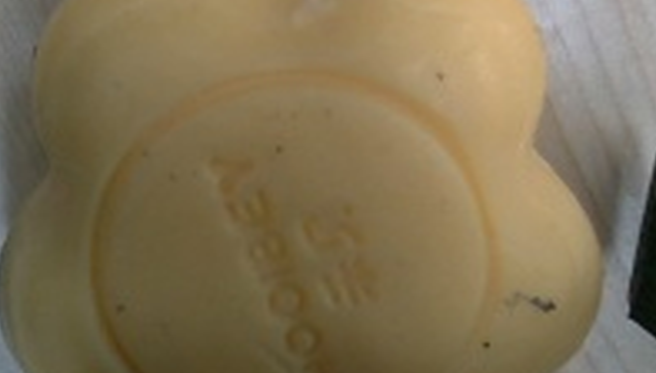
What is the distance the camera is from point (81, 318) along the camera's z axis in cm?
6.4

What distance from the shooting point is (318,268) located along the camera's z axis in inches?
2.41

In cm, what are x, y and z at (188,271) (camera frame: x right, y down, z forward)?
(-1.2, 0.7, 6.0)

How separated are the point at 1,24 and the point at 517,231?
0.07 m

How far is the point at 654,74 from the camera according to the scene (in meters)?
0.10

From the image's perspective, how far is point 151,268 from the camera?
6.0 cm

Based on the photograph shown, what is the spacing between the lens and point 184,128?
5.6 centimetres

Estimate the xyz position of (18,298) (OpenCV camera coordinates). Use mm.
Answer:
(-28, 10, 63)

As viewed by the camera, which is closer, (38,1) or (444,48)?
(444,48)

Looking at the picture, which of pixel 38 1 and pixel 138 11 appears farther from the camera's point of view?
pixel 38 1

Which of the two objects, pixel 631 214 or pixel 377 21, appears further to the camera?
pixel 631 214

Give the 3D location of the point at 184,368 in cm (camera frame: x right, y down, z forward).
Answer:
(-1.3, 1.6, 6.4)

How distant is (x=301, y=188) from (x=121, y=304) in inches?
0.78

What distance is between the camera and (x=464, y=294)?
63 mm

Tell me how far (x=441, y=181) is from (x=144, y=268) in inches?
0.99

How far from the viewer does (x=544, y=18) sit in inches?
3.79

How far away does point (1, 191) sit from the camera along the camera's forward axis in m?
0.10

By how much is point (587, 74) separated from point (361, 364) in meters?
0.06

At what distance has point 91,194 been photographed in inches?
2.27

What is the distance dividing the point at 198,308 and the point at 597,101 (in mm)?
64
